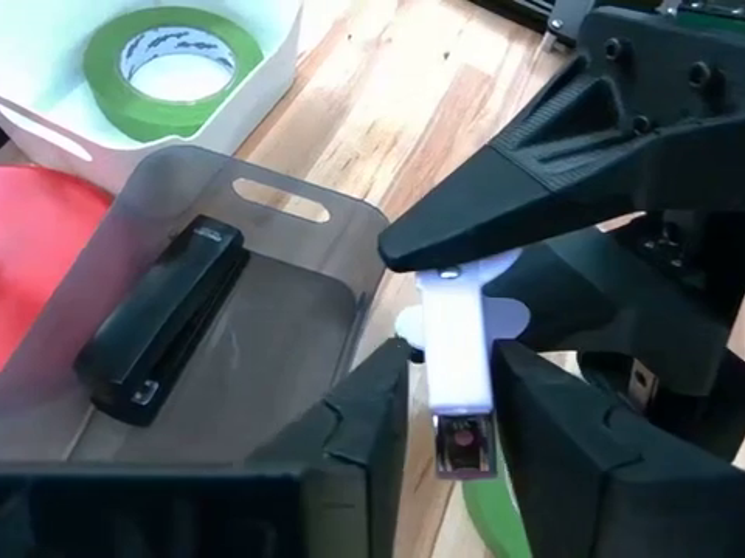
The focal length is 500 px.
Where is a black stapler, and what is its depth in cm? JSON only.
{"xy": [137, 354], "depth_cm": 24.2}
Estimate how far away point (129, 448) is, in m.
0.270
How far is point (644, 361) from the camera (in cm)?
13.2
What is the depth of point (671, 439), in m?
0.064
